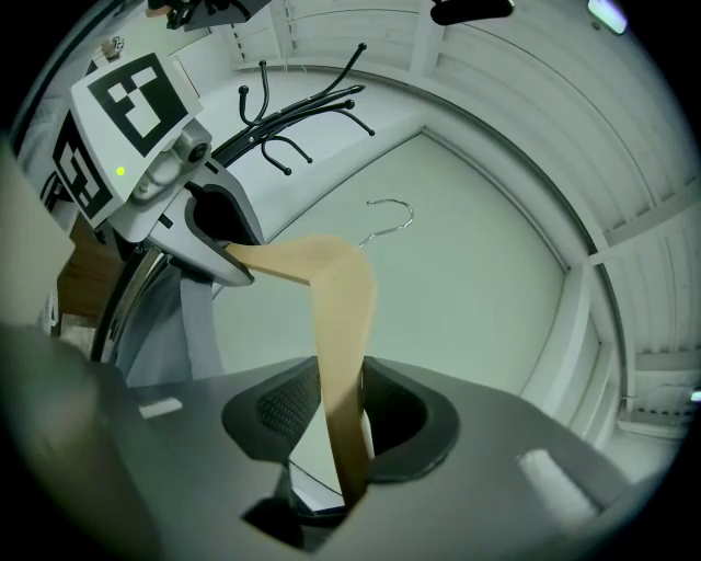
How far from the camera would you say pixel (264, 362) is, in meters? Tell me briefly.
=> Pixel (264, 362) sits 0.619 m from the camera.
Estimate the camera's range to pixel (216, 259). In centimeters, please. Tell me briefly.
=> The depth of pixel (216, 259) is 10.9 cm.
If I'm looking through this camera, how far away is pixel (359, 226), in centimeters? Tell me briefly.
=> Pixel (359, 226) lies at roughly 76.3 cm from the camera.
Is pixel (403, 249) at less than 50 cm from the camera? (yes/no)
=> no
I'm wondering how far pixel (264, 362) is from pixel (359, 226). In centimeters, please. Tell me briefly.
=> The distance from pixel (359, 226) to pixel (264, 362) is 74.8 cm.
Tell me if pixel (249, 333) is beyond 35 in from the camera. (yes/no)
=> no
